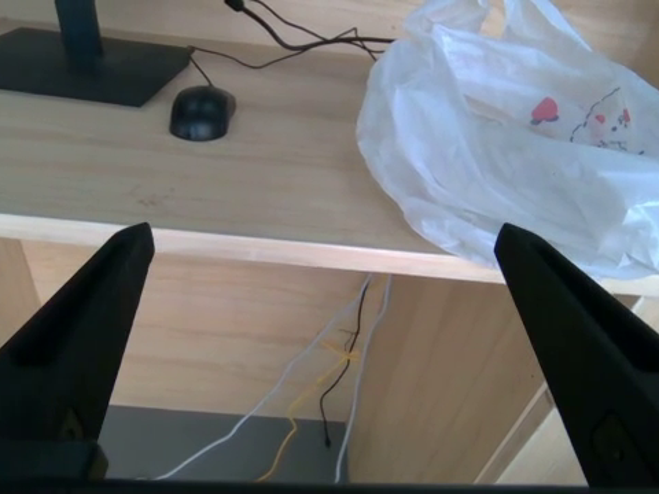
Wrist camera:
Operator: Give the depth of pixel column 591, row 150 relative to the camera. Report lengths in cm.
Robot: 22.6 centimetres.
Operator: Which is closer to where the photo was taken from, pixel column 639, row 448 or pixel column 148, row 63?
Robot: Pixel column 639, row 448.
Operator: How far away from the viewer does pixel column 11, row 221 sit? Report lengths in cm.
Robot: 26.4 centimetres.
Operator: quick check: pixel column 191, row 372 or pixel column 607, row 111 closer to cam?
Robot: Pixel column 607, row 111.
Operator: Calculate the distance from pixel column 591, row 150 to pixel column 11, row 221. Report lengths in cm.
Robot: 32.6 centimetres.
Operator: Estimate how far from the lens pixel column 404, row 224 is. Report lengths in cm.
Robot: 31.7 centimetres.
